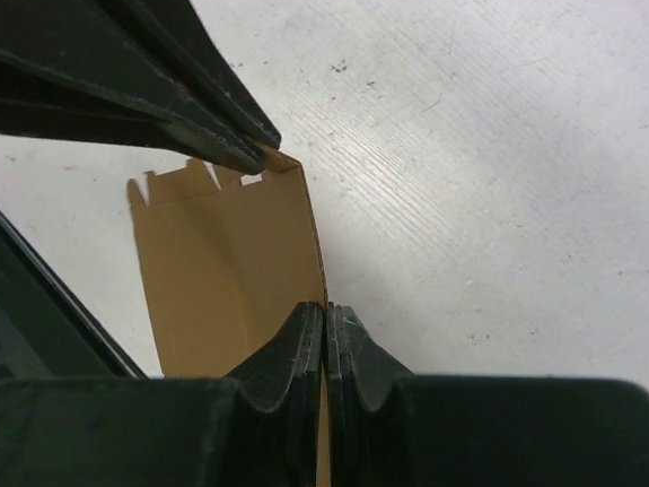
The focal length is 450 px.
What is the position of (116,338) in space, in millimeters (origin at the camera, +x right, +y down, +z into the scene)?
(-159, 73, 340)

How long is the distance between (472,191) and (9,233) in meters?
0.36

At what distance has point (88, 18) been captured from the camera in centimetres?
7.8

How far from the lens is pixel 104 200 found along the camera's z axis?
0.34 meters

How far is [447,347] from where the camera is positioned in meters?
0.30

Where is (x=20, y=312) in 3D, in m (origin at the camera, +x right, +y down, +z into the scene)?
(-0.241, 0.055, 0.351)

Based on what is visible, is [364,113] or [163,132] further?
[364,113]

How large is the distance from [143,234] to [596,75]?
34.2cm

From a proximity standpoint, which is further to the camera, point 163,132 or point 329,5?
point 329,5

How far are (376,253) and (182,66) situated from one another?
23.0 centimetres

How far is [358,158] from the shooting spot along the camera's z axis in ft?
1.04

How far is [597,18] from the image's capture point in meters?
0.30

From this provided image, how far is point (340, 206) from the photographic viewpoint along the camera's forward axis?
31.8cm

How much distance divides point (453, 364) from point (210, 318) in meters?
0.17

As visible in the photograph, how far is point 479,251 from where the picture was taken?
30.4cm

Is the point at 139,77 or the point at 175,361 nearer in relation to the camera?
the point at 139,77

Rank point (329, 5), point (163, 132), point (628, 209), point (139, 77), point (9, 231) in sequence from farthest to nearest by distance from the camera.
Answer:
point (9, 231), point (329, 5), point (628, 209), point (163, 132), point (139, 77)

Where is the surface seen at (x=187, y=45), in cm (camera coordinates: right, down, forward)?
(-3.0, -4.4, 9.7)

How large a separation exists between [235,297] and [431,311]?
0.14 metres

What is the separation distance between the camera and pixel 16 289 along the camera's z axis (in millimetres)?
353

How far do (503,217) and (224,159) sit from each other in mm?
230

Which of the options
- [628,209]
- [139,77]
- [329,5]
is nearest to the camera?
[139,77]

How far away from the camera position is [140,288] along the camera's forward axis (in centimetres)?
33.8
